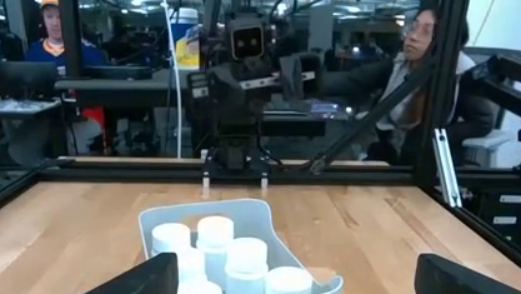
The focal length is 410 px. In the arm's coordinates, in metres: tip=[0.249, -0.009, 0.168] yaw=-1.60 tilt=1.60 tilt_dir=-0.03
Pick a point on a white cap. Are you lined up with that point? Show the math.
White cap: at (171, 233)
Spot straight below the gripper: below the image
Gap right in the image: about -0.086 m
Gap up in the image: about 0.258 m
Image right, in the arm's axes = (cos(yaw), sin(yaw)) = (cos(-1.60), sin(-1.60)) = (-0.029, -1.000)
Image up, in the arm's axes = (-sin(yaw), cos(yaw)) = (1.000, -0.029)
Move = gap right * image right + gap up * image up = -0.086 * (-0.029, -1.000) + 0.258 * (1.000, -0.029) = (0.260, 0.079) m
New position = tip + move = (0.249, -0.009) + (0.260, 0.079) = (0.509, 0.070) m
Length of the move = sqrt(0.260^2 + 0.079^2) = 0.272 m
Lined up (within 0.02 m)? 0.272 >= 0.02, so no
